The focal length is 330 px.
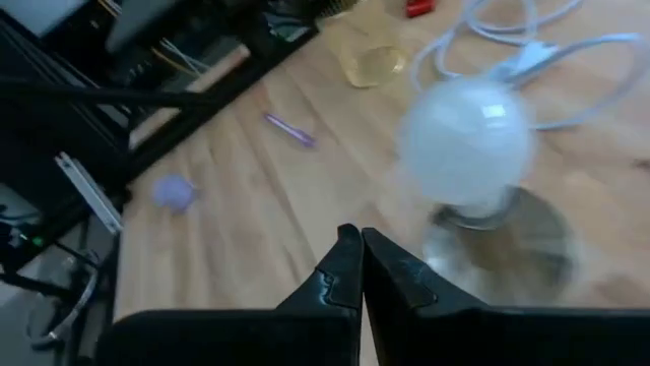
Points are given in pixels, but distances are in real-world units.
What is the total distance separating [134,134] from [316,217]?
1.895ft

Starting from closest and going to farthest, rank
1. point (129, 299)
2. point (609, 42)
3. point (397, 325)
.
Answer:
point (397, 325), point (609, 42), point (129, 299)

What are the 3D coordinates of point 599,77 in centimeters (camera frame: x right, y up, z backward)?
(23.0, 9.2, -27.9)

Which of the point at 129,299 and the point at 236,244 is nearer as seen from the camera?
the point at 236,244

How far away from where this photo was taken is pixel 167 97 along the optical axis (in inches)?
21.53

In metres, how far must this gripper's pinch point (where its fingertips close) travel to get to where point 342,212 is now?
0.223

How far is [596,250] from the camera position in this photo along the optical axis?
0.215 metres

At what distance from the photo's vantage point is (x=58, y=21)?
88.74 inches

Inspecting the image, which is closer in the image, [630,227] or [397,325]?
[397,325]

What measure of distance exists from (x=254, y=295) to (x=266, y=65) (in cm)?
40.0

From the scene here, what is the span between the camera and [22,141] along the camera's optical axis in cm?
48.9

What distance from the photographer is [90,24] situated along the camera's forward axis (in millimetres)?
2325

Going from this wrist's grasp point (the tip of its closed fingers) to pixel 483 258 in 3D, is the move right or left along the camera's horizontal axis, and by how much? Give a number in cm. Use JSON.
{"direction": "right", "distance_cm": 10.3}

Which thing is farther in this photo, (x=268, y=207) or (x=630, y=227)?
(x=268, y=207)

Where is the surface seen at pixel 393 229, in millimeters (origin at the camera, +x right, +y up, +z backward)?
(56, -39, -294)

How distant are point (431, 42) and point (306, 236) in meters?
0.286

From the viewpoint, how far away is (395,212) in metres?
0.303

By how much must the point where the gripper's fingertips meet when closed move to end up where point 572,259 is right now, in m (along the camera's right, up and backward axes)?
(0.151, -0.031, -0.109)

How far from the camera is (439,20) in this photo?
0.427m

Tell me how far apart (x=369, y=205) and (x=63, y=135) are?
20.18 inches

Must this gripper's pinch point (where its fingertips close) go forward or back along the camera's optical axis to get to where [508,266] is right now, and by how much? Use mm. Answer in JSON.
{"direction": "forward", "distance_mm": 125}

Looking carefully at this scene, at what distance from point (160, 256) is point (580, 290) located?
44.9 cm

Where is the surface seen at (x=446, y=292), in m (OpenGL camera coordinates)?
(0.022, -0.021, -0.064)

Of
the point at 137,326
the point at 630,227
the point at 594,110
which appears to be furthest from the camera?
the point at 594,110

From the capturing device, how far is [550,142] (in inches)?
10.59

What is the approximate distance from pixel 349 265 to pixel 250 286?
0.288 metres

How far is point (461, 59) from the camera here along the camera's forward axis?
0.370 m
